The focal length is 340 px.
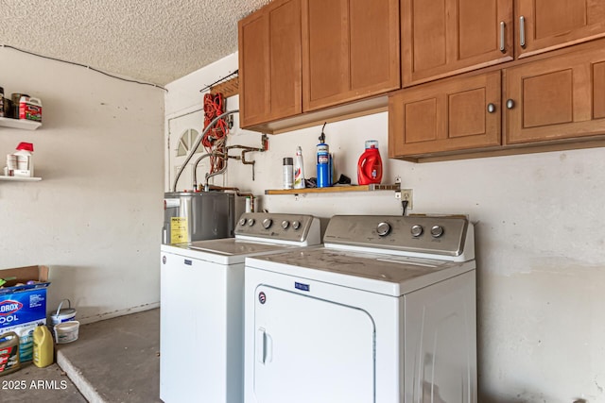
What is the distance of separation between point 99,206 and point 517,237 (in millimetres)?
3486

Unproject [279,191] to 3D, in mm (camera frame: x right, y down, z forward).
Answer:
(-155, -70, 2281)

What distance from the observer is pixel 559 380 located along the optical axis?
1407 millimetres

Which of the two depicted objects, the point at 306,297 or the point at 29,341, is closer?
the point at 306,297

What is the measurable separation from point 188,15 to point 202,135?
0.87m

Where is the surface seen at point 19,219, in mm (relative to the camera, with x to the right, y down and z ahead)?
(-2416, 153, 2912)

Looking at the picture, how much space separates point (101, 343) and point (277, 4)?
2.91 meters

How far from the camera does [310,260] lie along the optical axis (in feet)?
4.85

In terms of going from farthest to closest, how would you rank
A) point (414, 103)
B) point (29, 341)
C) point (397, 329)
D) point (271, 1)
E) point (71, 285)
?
1. point (71, 285)
2. point (29, 341)
3. point (271, 1)
4. point (414, 103)
5. point (397, 329)

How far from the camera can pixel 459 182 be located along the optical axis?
1669mm

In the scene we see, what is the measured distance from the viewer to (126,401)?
201cm

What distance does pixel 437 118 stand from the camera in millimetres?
1423

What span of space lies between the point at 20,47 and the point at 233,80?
1830 millimetres

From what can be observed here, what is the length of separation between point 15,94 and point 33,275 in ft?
4.93

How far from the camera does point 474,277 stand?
1.49 m

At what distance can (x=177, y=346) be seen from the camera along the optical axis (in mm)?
1863

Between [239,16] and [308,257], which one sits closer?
[308,257]

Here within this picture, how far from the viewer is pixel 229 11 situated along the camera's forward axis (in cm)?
230

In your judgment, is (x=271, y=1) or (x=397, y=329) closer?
(x=397, y=329)

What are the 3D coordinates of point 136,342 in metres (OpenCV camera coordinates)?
(-1.38, 1.17, 2.84)

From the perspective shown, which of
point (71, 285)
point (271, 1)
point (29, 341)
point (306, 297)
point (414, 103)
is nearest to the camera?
point (306, 297)

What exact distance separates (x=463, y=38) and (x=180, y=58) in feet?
8.26

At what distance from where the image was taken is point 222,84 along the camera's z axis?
2.96 m
